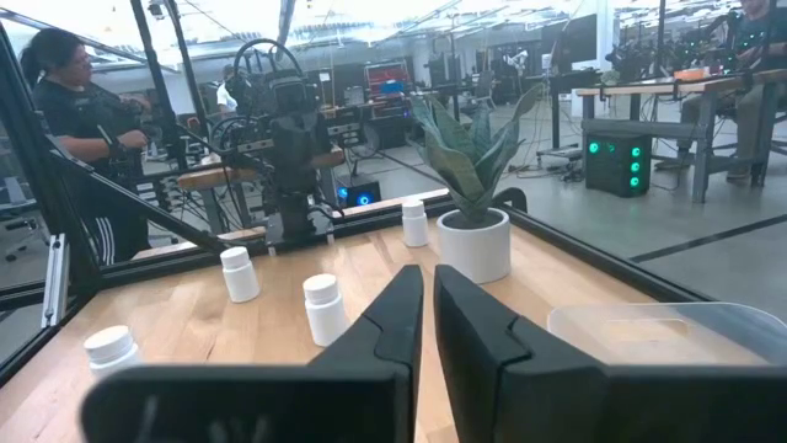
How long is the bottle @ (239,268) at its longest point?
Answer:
Measured end to end, the bottle @ (239,268) is approximately 77mm.
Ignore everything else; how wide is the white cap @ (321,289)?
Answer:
The width of the white cap @ (321,289) is 34mm.
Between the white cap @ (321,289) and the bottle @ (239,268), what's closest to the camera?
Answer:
Between the white cap @ (321,289) and the bottle @ (239,268), the one closer to the camera is the white cap.
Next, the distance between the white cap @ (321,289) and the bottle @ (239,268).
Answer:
The actual distance between the white cap @ (321,289) and the bottle @ (239,268) is close to 186mm.
